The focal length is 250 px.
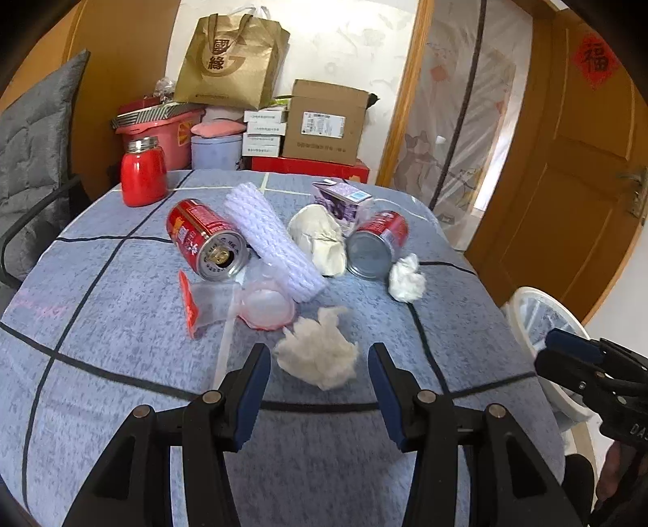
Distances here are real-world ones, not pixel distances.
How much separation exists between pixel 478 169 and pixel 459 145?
0.667 ft

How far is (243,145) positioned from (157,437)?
815mm

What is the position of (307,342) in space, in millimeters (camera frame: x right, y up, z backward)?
(-8, -33, -136)

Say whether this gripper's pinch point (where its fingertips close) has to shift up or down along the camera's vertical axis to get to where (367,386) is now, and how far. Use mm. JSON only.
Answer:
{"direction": "down", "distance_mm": 34}

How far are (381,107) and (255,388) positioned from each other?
3.298 ft

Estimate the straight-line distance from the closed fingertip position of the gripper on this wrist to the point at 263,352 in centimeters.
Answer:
3.4

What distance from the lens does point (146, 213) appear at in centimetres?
27.8

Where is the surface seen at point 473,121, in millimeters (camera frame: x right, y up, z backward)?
(827, 879, -954)

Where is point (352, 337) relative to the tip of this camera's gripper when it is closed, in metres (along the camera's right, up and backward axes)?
(0.024, -0.006, -0.054)

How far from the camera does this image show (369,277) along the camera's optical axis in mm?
244

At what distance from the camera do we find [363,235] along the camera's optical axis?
8.83 inches

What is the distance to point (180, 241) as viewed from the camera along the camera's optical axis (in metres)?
0.191

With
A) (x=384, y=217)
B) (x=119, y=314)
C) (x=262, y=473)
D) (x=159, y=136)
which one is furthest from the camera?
(x=159, y=136)

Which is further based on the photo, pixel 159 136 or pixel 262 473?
pixel 159 136

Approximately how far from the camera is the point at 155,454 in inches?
2.01

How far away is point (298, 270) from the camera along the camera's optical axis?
0.616ft

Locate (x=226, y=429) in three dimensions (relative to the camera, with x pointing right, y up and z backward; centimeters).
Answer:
(-3.0, -4.7, -6.6)

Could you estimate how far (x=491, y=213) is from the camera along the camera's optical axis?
48.01 inches

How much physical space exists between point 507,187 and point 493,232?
0.298 metres

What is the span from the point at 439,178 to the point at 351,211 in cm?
122.8

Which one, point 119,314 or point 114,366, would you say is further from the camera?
point 119,314

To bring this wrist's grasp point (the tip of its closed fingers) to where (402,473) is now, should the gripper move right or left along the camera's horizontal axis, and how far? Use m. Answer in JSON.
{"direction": "right", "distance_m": 0.047}

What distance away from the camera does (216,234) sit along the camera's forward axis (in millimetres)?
179

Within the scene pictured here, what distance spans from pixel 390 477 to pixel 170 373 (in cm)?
14.9

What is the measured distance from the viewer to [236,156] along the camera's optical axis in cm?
70.6

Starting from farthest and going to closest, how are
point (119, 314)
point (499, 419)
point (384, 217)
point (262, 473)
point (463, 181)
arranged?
point (463, 181)
point (384, 217)
point (119, 314)
point (262, 473)
point (499, 419)
